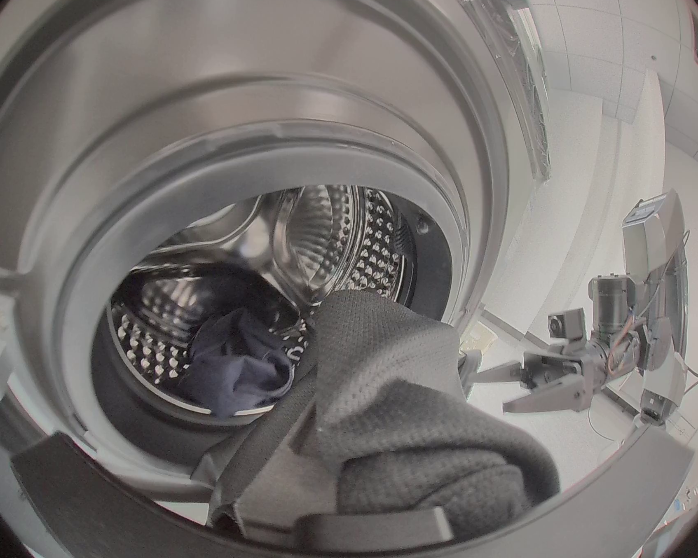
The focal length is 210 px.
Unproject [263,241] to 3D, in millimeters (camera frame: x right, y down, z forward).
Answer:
(-148, -63, 350)

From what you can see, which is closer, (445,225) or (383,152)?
(383,152)

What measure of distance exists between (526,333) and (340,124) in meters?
2.85

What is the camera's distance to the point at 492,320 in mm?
2091

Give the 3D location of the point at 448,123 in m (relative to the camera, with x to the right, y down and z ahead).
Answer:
(0.057, -0.088, 0.097)

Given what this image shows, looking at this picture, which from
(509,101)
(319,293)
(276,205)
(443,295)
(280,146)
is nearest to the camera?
(280,146)

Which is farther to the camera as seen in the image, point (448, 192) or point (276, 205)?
point (276, 205)

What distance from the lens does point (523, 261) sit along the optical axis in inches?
71.76

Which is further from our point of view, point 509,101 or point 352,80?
point 509,101

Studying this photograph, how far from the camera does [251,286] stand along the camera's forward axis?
38.7 cm

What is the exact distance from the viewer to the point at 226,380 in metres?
0.23

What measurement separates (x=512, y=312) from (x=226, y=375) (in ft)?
8.33

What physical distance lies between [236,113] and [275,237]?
32.3 cm

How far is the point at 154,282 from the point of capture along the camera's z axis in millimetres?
291

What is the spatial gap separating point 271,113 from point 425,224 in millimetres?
111

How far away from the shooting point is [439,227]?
12.6 centimetres

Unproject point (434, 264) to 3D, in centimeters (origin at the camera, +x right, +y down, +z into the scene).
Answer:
(7.7, -1.3, 18.3)

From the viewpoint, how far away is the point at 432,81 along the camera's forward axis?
0.249ft

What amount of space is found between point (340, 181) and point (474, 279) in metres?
0.23

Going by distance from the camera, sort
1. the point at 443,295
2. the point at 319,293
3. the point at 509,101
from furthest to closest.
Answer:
the point at 319,293, the point at 443,295, the point at 509,101

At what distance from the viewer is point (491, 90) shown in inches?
3.49

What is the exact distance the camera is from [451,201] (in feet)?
0.41

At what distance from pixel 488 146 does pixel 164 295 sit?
492mm
